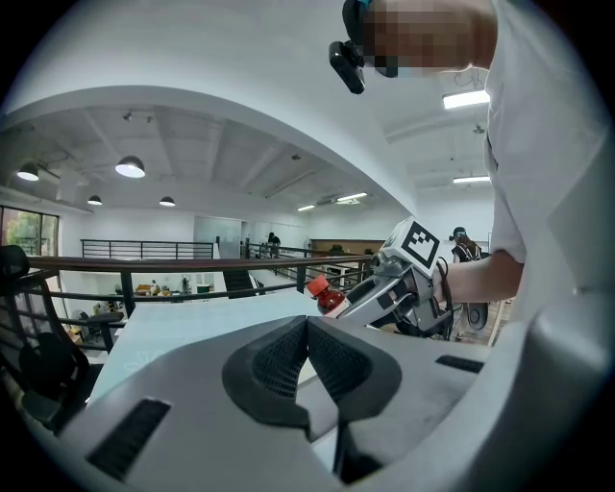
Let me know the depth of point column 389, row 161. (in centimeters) 252.3 cm
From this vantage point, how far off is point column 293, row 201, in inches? 249.4 in
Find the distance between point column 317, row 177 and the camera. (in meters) 4.622 m
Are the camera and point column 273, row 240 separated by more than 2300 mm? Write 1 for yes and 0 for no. 1
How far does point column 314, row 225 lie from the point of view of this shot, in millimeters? 6645 mm
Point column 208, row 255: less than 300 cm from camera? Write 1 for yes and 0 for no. 0
